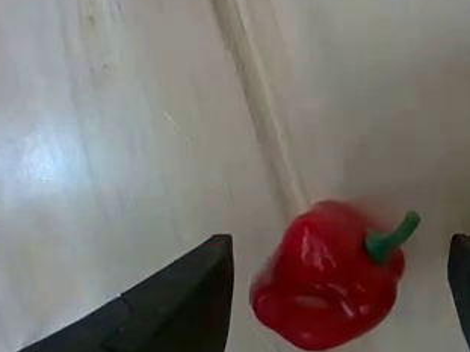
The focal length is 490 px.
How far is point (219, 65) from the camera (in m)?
0.124
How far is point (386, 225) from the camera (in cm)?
11.6
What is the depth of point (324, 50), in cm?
11.4
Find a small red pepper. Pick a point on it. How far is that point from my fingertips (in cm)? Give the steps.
Where the fingertips would meet: pixel (344, 254), depth ≈ 11.0 cm
Small red pepper: pixel (322, 287), depth ≈ 10.0 cm
Forward = object depth − fingertip depth = 10.0 − 11.0 = -1.0 cm
Right of the fingertips ≈ -0.5 cm
Down from the fingertips ≈ 0.5 cm
Total distance = √(forward² + right² + down²) = √((-1.0)² + (-0.5)² + 0.5²) = 1.2 cm
